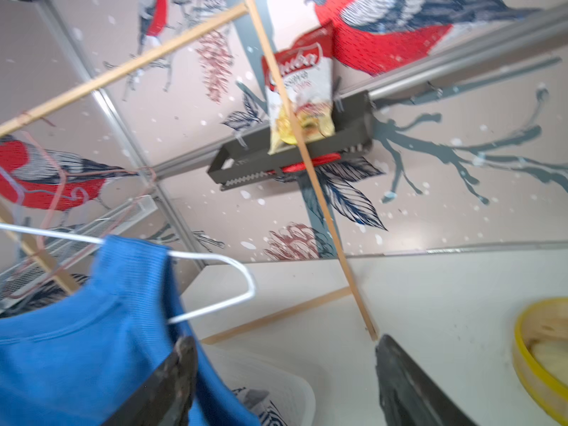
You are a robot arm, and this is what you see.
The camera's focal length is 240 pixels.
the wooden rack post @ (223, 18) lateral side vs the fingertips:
Left
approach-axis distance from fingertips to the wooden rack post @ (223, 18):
37.8 cm
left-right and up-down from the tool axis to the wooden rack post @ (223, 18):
Left by 9.6 cm and up by 16.8 cm
